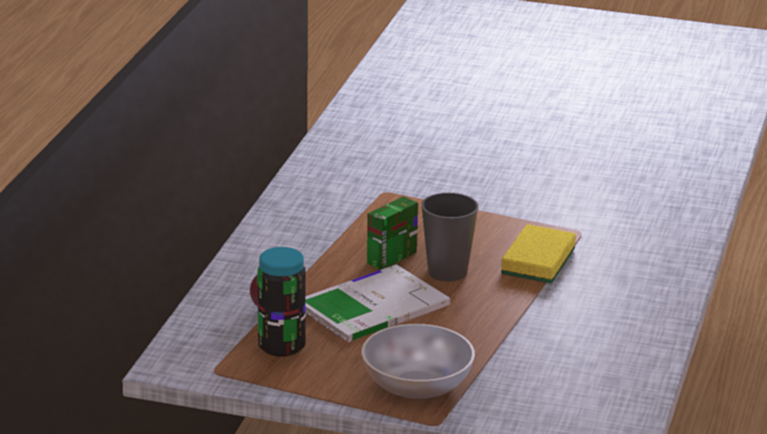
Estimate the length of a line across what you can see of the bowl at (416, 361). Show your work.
True size ≈ 13.8 cm
Opposite edges: (364, 361), (472, 361)
Apparent size = 472 - 364 = 108 px
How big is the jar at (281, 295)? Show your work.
True size ≈ 14.3 cm
Opposite edges: (281, 247), (281, 356)
Apparent size = 356 - 247 = 109 px
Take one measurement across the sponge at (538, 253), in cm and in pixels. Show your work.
True size ≈ 8.2 cm
Opposite edges: (509, 248), (567, 259)
Apparent size = √((567 - 509)² + (259 - 248)²) = 59 px
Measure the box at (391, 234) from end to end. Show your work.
True size ≈ 8.9 cm
Opposite edges: (391, 264), (393, 201)
Apparent size = √((393 - 391)² + (264 - 201)²) = 63 px
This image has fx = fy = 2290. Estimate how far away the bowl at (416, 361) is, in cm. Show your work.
Depth = focal length × true size / apparent size = 2290 × 13.8 / 108 = 292.6 cm
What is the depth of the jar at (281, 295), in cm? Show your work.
Depth = focal length × true size / apparent size = 2290 × 14.3 / 109 = 300.4 cm
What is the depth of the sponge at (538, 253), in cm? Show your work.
Depth = focal length × true size / apparent size = 2290 × 8.2 / 59 = 318.3 cm
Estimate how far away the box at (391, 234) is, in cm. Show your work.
Depth = focal length × true size / apparent size = 2290 × 8.9 / 63 = 323.5 cm
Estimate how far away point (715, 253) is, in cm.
326.0
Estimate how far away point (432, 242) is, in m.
3.140
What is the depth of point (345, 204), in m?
3.376
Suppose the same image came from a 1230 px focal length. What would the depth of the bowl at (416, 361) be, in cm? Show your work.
Depth = focal length × true size / apparent size = 1230 × 13.8 / 108 = 157.2 cm
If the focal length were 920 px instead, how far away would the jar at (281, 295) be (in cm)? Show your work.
Depth = focal length × true size / apparent size = 920 × 14.3 / 109 = 120.7 cm
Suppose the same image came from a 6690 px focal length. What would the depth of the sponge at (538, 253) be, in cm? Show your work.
Depth = focal length × true size / apparent size = 6690 × 8.2 / 59 = 929.8 cm
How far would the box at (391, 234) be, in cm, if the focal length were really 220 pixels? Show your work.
Depth = focal length × true size / apparent size = 220 × 8.9 / 63 = 31.1 cm
